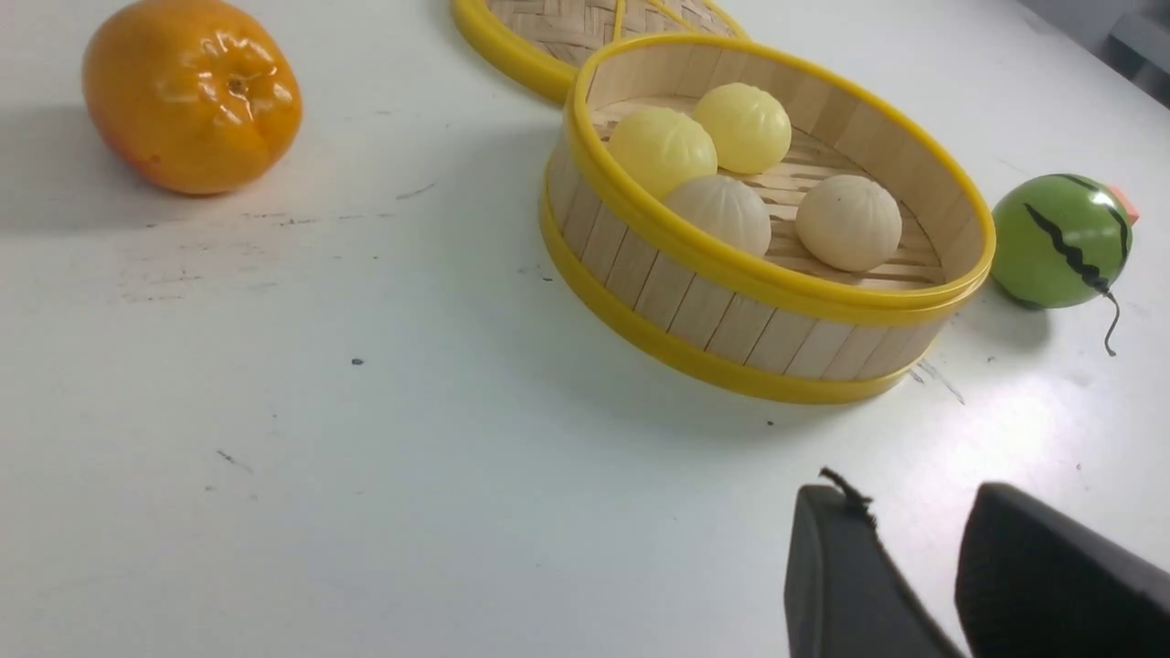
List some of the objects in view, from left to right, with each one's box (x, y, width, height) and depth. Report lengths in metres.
1. orange persimmon: [82, 0, 220, 195]; 0.317 m
2. bamboo steamer basket: [541, 34, 453, 369]; 0.343 m
3. yellow bun: [609, 108, 109, 91]; 0.389 m
4. yellow bun: [693, 82, 99, 93]; 0.434 m
5. green toy watermelon: [991, 174, 142, 134]; 0.449 m

